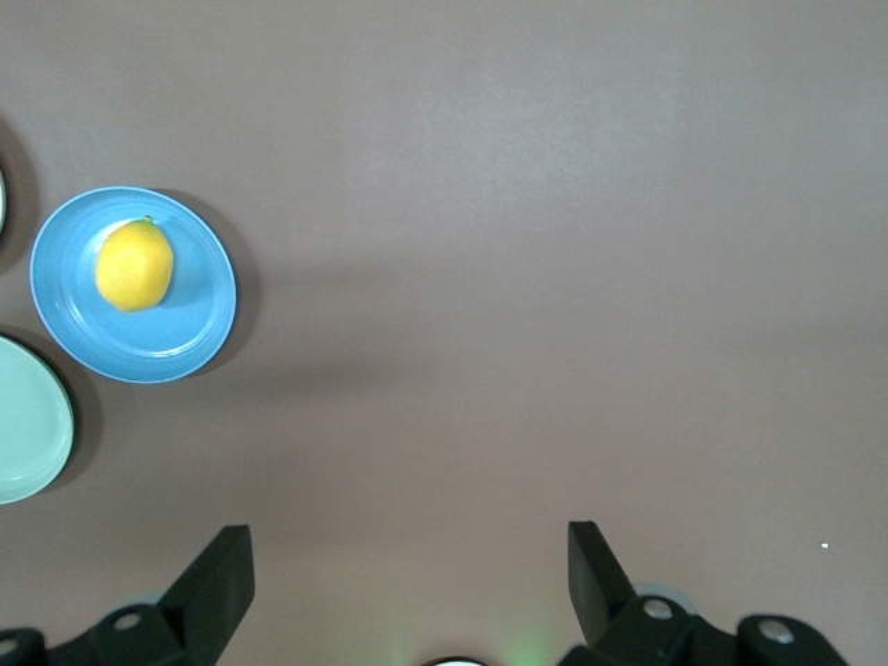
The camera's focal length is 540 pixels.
- Horizontal and vertical move so the jaws point at the lemon? No need to be exact.
- Left by 0.27 m / up by 0.09 m
- Estimate how much forward motion is left before the fingertips draw level with the lemon. No need to be exact.
- 0.34 m
